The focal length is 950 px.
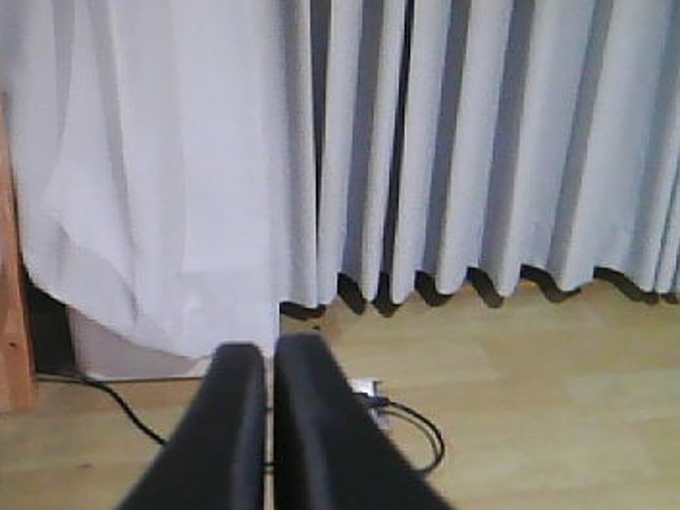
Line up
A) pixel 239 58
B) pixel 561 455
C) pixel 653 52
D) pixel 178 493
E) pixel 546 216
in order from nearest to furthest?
pixel 178 493 → pixel 239 58 → pixel 561 455 → pixel 653 52 → pixel 546 216

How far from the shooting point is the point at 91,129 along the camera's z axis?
139.8 cm

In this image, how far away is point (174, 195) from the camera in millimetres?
1457

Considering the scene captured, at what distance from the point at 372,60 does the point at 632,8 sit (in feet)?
1.438

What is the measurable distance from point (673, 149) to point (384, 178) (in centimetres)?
51.9

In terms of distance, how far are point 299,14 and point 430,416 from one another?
0.686m

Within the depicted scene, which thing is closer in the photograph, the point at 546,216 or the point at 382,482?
the point at 382,482

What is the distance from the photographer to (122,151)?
4.516 feet

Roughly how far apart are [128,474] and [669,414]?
0.877 m

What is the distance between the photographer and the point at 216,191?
1.476 metres

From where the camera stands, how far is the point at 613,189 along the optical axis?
5.983ft

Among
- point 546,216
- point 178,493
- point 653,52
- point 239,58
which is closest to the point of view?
point 178,493

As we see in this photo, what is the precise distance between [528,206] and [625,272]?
29.1 cm

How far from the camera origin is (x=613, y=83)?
1.682 metres

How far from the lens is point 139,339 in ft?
4.947

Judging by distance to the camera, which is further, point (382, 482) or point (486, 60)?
point (486, 60)

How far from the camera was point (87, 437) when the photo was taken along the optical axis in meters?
1.517

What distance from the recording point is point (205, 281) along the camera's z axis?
1.529 m

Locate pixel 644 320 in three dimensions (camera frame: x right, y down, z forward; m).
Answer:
(0.572, 0.120, 1.886)

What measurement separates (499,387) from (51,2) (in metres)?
0.970

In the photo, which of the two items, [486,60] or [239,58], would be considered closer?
[239,58]

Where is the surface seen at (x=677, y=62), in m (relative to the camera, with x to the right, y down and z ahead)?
(0.581, -0.336, 1.691)

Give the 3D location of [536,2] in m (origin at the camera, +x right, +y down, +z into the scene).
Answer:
(0.325, -0.418, 1.584)
